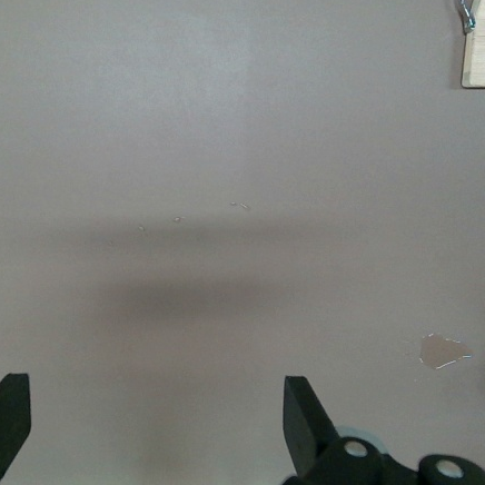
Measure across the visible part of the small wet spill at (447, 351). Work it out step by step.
Physical span ≈ 6.8 cm
Edges: (421, 351), (472, 351)
Span in pixels = 472 - 421 = 51 px
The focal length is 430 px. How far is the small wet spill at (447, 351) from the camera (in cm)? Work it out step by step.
Depth = focal length · physical span / span in pixels = 430 · 6.8 / 51 = 57.3 cm
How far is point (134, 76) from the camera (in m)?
0.51
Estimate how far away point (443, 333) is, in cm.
56.6
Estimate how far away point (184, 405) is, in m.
0.59
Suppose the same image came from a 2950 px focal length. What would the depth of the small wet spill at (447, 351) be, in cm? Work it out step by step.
Depth = focal length · physical span / span in pixels = 2950 · 6.8 / 51 = 393.3 cm
